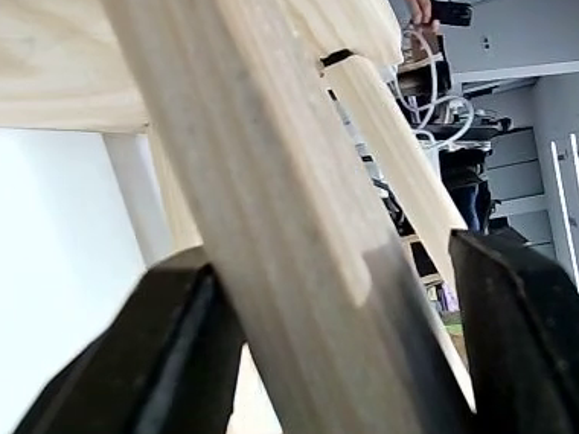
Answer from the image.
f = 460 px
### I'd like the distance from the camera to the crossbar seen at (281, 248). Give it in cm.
7.1 centimetres

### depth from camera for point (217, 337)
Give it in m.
0.076 metres

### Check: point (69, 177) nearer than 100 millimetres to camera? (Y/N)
N

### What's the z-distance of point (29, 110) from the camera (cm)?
20.3 centimetres

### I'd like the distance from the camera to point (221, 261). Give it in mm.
75 millimetres

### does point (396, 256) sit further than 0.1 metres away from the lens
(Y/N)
N

